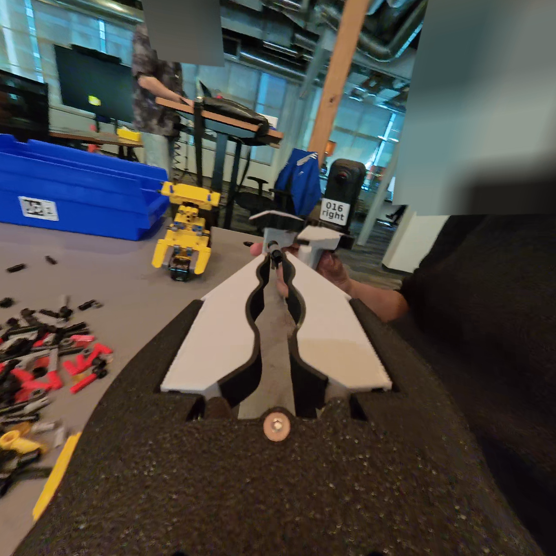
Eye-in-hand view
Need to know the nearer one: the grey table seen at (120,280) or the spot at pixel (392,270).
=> the grey table seen at (120,280)
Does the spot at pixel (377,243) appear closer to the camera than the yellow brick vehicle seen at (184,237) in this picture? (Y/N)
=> N
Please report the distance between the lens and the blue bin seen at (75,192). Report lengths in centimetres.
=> 34.3 cm
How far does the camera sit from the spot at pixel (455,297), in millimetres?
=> 245 mm
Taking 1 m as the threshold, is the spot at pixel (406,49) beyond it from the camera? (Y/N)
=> Y
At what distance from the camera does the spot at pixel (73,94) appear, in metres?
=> 4.564 m
